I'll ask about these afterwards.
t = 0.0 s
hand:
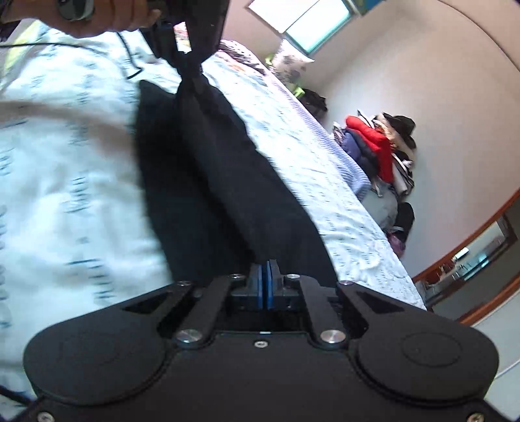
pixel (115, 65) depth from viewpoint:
0.27 m.
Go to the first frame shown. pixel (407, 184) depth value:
2.07 m.
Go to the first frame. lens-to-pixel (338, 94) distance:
2.79 m.
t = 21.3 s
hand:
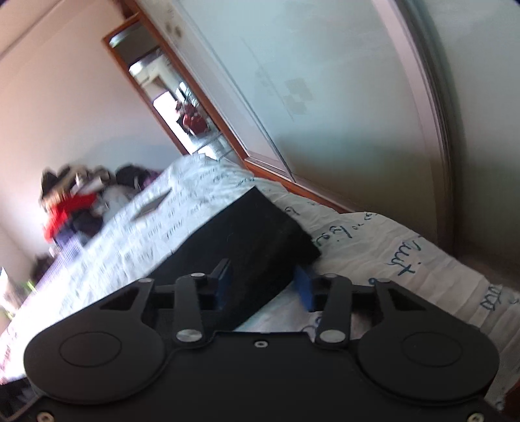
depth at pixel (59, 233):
1.63 m.
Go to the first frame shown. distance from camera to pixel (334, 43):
2.41 m.
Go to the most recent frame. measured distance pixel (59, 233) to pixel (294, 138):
2.19 m.
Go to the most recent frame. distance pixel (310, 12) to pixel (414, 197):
0.40 m.
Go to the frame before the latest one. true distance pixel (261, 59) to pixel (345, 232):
2.42 m.
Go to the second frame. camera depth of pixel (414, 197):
0.42 m.
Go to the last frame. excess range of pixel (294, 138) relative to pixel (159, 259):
0.49 m.
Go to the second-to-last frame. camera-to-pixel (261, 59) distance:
2.24 m.
